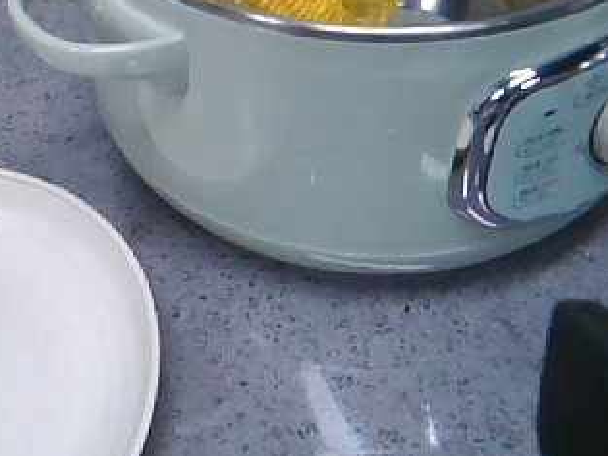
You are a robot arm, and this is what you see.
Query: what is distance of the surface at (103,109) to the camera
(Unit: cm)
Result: 38.1 centimetres
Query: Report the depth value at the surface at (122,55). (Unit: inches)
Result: 11.7 inches
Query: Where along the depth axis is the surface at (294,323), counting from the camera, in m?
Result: 0.378 metres
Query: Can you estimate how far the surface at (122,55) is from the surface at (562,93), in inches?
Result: 5.4 inches
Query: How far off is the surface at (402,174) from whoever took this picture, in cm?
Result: 31.8 centimetres
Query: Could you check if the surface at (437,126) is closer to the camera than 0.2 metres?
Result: No
